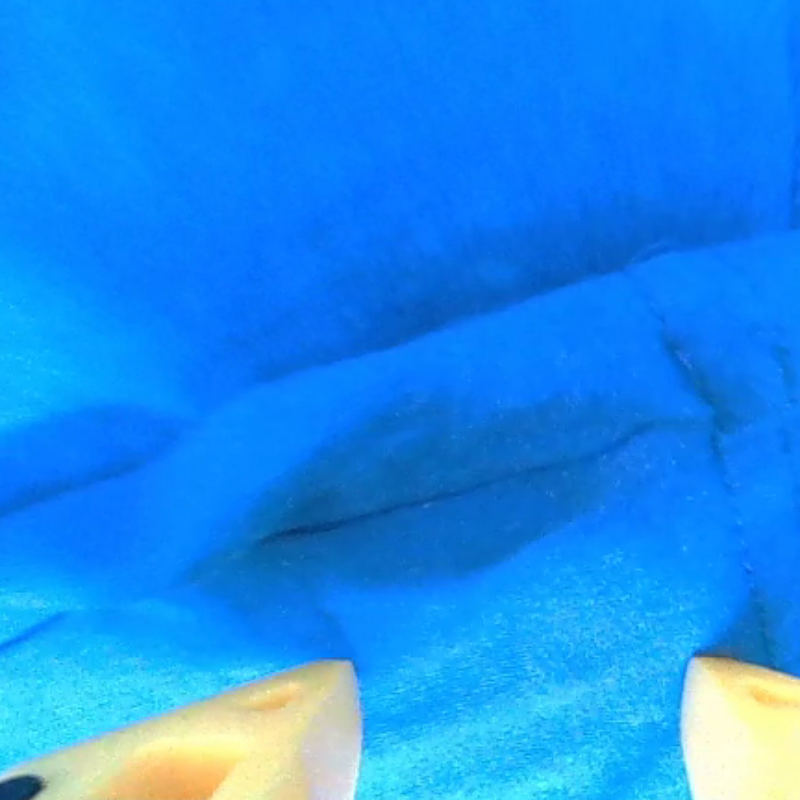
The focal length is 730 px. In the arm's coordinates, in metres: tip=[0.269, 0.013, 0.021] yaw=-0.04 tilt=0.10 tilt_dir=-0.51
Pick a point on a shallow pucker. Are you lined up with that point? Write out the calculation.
Shallow pucker: pixel (443, 486)
Where the gripper would land: (517, 683)
Gap right in the picture ≈ -0.008 m
Gap up in the picture ≈ 0.029 m
Picture right, in the arm's axes = (cos(yaw), sin(yaw)) = (cos(-0.04), sin(-0.04)) = (0.999, -0.040)
Picture up, in the arm's axes = (-sin(yaw), cos(yaw)) = (0.040, 0.999)
Move = gap right · picture right + gap up · picture up = -0.008 · (0.999, -0.040) + 0.029 · (0.040, 0.999) = (-0.007, 0.029) m
Goal = tip + move = (0.269, 0.013) + (-0.007, 0.029) = (0.262, 0.042) m
Distance to move = √((-0.007)² + 0.029²) = 0.030 m
Lined up (within 0.02 m)? 0.030 ≥ 0.02, so no
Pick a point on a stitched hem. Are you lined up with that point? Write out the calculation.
Stitched hem: pixel (749, 475)
Where the gripper would land: (517, 683)
Gap right in the picture ≈ 0.028 m
Gap up in the picture ≈ 0.029 m
Picture right, in the arm's axes = (cos(yaw), sin(yaw)) = (cos(-0.04), sin(-0.04)) = (0.999, -0.040)
Picture up, in the arm's axes = (-sin(yaw), cos(yaw)) = (0.040, 0.999)
Move = gap right · picture right + gap up · picture up = 0.028 · (0.999, -0.040) + 0.029 · (0.040, 0.999) = (0.029, 0.028) m
Goal = tip + move = (0.269, 0.013) + (0.029, 0.028) = (0.298, 0.041) m
Distance to move = √(0.029² + 0.028²) = 0.040 m
Lined up (within 0.02 m)? 0.040 ≥ 0.02, so no
